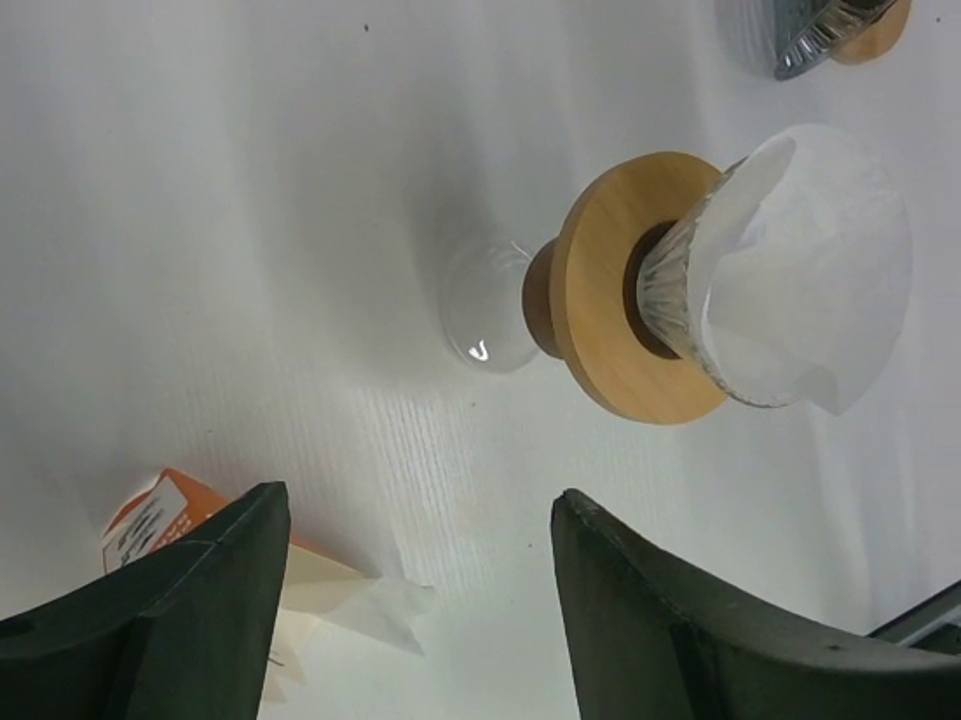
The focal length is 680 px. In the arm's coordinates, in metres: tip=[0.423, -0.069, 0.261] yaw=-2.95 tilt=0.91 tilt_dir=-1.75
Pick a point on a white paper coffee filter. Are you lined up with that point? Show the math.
White paper coffee filter: at (799, 251)
Where the gripper would land if it went straight down: (235, 439)
Offset right in the image ≈ 0.196 m
Offset up in the image ≈ 0.081 m
Image right, in the arm's axes = (cos(yaw), sin(yaw)) = (cos(-2.95), sin(-2.95)) = (-0.982, -0.190)
Image up, in the arm's axes = (-sin(yaw), cos(yaw)) = (0.190, -0.982)
Move = offset right · image right + offset up · image up = 0.196 · (-0.982, -0.190) + 0.081 · (0.190, -0.982) = (-0.177, -0.117) m
Target = tip + move = (0.423, -0.069) + (-0.177, -0.117) = (0.246, -0.186) m
Distance to move = √((-0.177)² + (-0.117)²) = 0.212 m
Lined up (within 0.02 m)? 0.212 ≥ 0.02, so no
